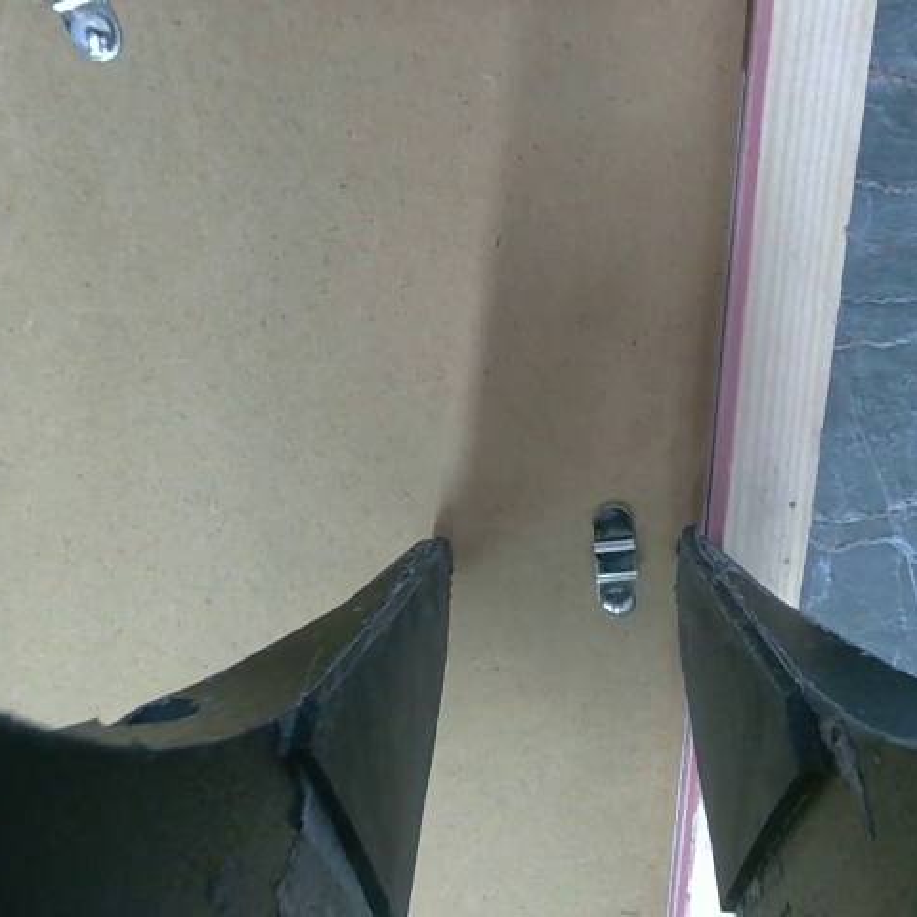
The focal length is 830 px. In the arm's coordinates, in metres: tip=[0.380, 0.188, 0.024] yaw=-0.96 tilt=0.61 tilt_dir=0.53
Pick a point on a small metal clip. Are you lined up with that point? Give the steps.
Small metal clip: at (612, 524)
Going straight down, the gripper lands at: (559, 528)
Error right in the picture ≈ 0.010 m
Error up in the picture ≈ 0.002 m
Picture right, in the arm's axes = (cos(yaw), sin(yaw)) = (cos(-0.96), sin(-0.96)) = (0.574, -0.819)
Picture up, in the arm's axes = (-sin(yaw), cos(yaw)) = (0.819, 0.574)
Move = error right * picture right + error up * picture up = 0.010 * (0.574, -0.819) + 0.002 * (0.819, 0.574) = (0.007, -0.007) m
Target = tip + move = (0.380, 0.188) + (0.007, -0.007) = (0.387, 0.181) m
Distance to move = sqrt(0.007^2 + (-0.007)^2) = 0.010 m
Lined up (within 0.02 m)? 0.010 < 0.02, so yes
